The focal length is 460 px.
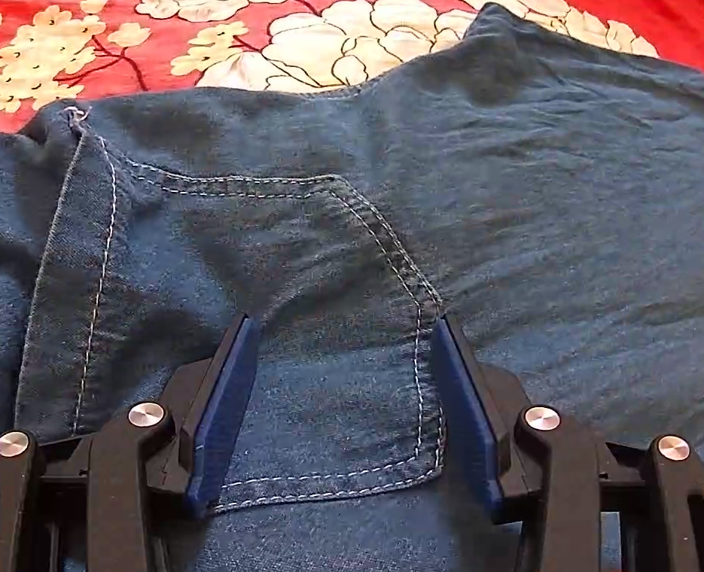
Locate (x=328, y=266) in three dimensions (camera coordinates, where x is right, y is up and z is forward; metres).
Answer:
(-0.006, 0.005, 0.124)

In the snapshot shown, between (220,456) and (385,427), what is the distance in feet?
0.137

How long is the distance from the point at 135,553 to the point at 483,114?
0.579 feet

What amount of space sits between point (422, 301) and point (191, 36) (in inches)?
6.81

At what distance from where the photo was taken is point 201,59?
0.184 meters

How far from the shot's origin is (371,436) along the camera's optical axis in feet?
0.353

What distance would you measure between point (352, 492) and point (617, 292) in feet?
0.349

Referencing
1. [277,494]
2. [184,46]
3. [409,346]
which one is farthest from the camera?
[184,46]

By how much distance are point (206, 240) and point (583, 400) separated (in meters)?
0.114

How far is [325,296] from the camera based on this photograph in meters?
0.122

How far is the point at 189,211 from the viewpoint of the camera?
12.1 cm

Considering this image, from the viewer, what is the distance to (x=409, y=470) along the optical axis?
0.104 metres

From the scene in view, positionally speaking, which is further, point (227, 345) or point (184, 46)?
point (184, 46)

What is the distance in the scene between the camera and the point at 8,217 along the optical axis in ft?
0.303

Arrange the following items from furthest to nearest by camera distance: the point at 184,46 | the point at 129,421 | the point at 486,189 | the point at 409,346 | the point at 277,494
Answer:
the point at 184,46 → the point at 486,189 → the point at 409,346 → the point at 277,494 → the point at 129,421

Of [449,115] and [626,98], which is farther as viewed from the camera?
[626,98]

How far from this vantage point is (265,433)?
0.104 metres

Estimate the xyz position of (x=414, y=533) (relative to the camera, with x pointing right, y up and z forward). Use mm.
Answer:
(14, -58, 96)

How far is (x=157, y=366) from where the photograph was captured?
105 mm

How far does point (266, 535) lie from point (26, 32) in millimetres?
263

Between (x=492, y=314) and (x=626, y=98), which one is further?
(x=626, y=98)

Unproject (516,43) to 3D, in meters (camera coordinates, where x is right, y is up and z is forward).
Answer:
(0.080, 0.112, 0.187)

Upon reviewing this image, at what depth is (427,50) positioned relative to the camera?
208 millimetres
